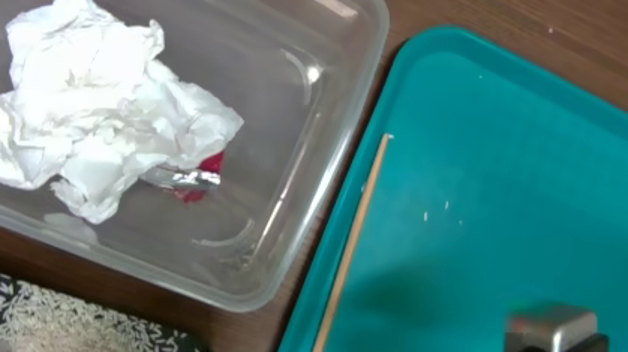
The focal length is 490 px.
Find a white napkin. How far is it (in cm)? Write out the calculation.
Location: (98, 99)
Edge pixels: (4, 184), (164, 43)
Size in pixels = √((164 − 4)² + (184 − 43)²) = 213 px
True size ≈ 11.7 cm
Depth = focal length × true size ÷ size in pixels = 490 × 11.7 ÷ 213 = 26.9 cm
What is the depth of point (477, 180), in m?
0.381
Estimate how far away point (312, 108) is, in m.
0.350
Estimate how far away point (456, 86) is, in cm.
37.8
